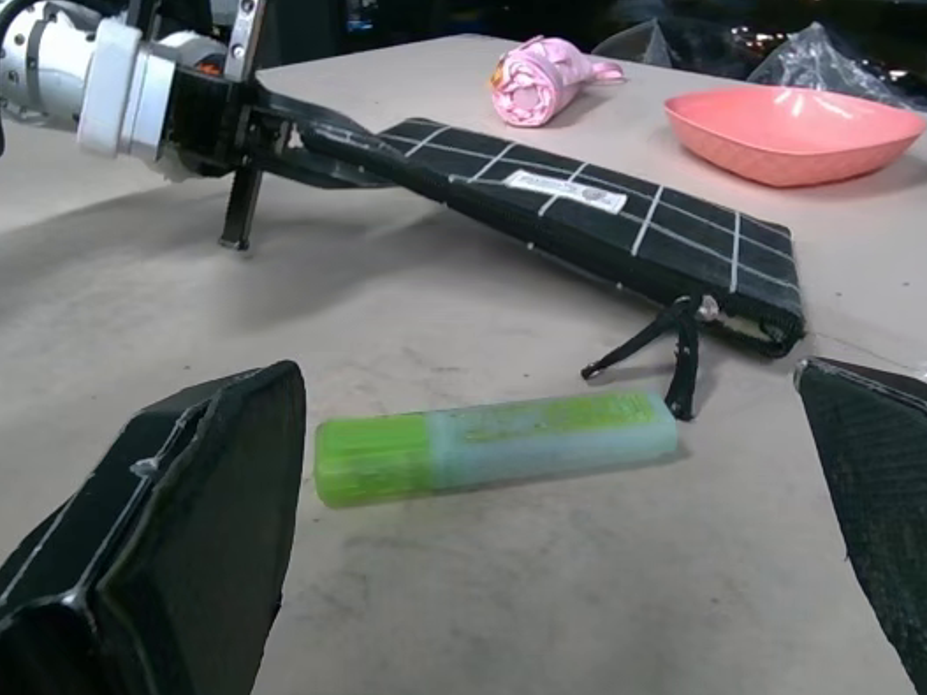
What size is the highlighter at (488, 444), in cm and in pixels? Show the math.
Real size ≈ 11.3 cm
Endpoints: (314, 466), (673, 421)
Size in pixels = √((673 − 314)² + (466 − 421)²) = 362 px
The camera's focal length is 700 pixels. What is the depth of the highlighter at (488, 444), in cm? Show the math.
Distance = focal length × real size ÷ size in pixels = 700 × 11.3 ÷ 362 = 21.9 cm
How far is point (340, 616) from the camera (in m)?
0.180
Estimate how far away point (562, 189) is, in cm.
31.7
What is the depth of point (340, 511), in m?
0.211
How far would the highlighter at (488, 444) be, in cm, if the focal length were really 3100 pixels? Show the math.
Distance = focal length × real size ÷ size in pixels = 3100 × 11.3 ÷ 362 = 96.8 cm
